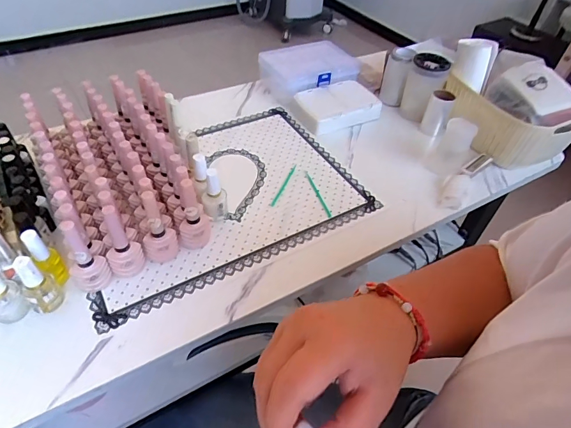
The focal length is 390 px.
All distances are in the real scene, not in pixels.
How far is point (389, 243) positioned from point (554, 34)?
1705 mm

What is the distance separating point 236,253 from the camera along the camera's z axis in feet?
1.574

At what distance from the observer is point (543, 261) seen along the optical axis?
0.311 meters

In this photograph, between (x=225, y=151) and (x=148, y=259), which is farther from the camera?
(x=225, y=151)

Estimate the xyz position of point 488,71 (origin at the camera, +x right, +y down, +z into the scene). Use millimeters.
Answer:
(321, -225, 621)

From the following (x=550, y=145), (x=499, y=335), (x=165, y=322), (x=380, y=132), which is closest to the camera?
(x=499, y=335)

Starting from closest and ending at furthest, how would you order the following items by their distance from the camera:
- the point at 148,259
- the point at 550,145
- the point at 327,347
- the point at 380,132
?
the point at 327,347 → the point at 148,259 → the point at 550,145 → the point at 380,132

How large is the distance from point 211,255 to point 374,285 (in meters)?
0.223

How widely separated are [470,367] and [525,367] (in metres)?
0.051

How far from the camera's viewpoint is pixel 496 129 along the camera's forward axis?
1.923ft

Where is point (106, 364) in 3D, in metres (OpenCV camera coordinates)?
(-0.173, 0.145, 0.379)

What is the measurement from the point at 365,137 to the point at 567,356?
0.495m

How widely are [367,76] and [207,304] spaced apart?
0.559m

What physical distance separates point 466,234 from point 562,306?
51.1 cm

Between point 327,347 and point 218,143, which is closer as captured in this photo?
point 327,347

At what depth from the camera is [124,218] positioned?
45.7cm

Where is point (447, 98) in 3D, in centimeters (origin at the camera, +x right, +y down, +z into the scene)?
(25.9, -18.4, 62.8)

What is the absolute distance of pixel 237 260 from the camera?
47.3 centimetres

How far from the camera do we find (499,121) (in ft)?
1.907

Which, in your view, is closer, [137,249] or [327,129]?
[137,249]

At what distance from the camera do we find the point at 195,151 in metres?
0.500

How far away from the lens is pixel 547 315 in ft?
0.864

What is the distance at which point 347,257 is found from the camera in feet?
1.587
